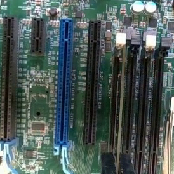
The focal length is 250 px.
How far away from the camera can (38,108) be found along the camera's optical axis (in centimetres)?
18.8

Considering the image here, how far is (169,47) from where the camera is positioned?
16.6 cm

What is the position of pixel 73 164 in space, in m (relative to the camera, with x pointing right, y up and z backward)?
(-0.010, -0.058, -0.188)

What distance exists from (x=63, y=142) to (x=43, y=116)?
2.5cm

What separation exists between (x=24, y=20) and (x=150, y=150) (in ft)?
0.44

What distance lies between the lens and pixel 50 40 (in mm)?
186

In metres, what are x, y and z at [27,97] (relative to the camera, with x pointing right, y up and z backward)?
(-0.045, -0.008, -0.187)

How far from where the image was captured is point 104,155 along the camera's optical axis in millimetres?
150

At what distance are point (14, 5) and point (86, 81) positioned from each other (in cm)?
7.7

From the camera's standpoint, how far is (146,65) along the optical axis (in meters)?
0.18

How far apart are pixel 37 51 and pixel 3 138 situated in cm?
6.7

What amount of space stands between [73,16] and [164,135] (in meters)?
0.11

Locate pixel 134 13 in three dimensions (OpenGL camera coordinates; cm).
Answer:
(3.5, 5.4, -18.3)

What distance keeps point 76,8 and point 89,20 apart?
0.042 ft

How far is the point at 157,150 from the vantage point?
7.27 inches

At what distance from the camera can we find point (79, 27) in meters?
0.18

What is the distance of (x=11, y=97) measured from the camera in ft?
0.60

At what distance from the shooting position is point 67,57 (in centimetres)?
17.7
